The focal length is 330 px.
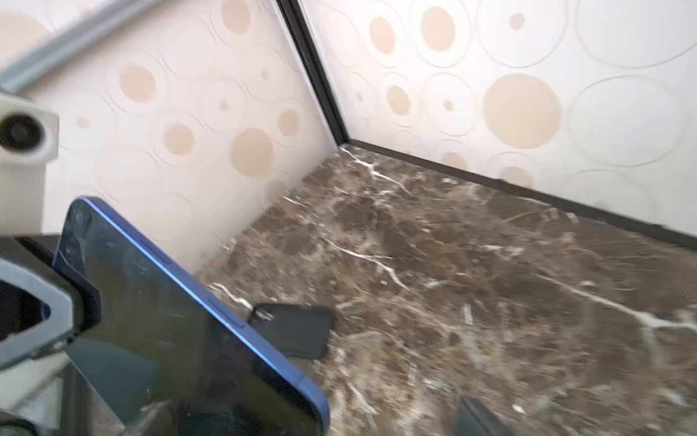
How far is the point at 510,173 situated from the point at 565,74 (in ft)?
0.55

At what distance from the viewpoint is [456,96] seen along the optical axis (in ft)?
1.76

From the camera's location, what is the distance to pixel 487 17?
431mm

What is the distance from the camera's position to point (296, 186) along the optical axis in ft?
2.46

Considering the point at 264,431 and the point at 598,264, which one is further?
the point at 598,264

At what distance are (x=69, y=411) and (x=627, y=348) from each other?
31.18 inches

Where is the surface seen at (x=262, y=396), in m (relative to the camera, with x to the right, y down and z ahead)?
(-0.032, 0.062, 0.115)

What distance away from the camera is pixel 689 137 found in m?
0.36

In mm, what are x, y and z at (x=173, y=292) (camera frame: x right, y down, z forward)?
(-71, 28, 124)

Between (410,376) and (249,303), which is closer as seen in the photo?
(410,376)

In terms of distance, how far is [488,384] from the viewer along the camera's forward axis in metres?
0.34

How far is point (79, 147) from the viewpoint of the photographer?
0.52 m

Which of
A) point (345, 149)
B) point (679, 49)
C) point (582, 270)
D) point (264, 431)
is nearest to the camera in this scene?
point (264, 431)

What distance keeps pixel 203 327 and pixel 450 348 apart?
1.081 ft

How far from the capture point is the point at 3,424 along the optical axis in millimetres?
445

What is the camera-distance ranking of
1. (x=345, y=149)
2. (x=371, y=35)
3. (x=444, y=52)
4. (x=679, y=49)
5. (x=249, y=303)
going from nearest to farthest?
(x=679, y=49), (x=444, y=52), (x=249, y=303), (x=371, y=35), (x=345, y=149)

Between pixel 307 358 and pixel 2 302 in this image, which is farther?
pixel 307 358

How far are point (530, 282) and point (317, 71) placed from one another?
0.58 meters

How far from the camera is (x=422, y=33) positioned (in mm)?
508

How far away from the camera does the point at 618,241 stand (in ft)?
1.33

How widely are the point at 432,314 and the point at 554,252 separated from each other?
16.2 centimetres

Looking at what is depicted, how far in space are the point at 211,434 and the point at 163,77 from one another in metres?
0.63

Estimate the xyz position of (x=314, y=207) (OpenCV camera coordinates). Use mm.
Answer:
(-74, -19, 666)
